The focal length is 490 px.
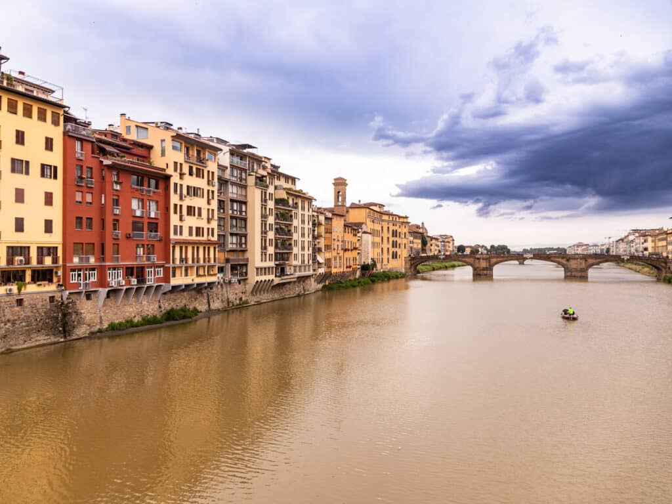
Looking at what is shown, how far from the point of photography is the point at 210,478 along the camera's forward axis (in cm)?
1563

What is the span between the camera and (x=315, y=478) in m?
15.7

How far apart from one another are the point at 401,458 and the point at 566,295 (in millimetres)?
61294

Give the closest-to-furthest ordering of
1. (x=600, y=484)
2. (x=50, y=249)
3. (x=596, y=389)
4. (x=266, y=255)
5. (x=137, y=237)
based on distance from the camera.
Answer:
1. (x=600, y=484)
2. (x=596, y=389)
3. (x=50, y=249)
4. (x=137, y=237)
5. (x=266, y=255)

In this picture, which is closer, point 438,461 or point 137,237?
point 438,461

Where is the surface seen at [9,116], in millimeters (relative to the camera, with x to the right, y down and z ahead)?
(-18864, -7830, 28172)

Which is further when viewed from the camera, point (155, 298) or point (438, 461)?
point (155, 298)

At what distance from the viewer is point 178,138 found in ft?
132

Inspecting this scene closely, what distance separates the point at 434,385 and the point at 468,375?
2955mm

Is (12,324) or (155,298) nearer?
(12,324)

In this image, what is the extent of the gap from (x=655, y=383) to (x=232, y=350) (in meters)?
24.7

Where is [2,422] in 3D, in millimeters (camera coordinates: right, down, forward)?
(-13335, 6805, 19484)

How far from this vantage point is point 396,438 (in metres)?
18.7

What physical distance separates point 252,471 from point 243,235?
37.0 metres

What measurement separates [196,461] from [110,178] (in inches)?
957

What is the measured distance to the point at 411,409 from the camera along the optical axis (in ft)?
71.6

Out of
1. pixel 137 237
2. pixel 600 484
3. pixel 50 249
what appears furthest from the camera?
pixel 137 237

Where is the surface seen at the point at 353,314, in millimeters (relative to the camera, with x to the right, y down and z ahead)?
(1805, 6435, 50594)

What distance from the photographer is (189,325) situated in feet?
132

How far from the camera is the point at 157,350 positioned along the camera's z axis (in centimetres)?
3142

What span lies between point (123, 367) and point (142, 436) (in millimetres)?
10045

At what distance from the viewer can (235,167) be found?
162 ft

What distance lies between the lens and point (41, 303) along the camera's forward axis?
30.0m
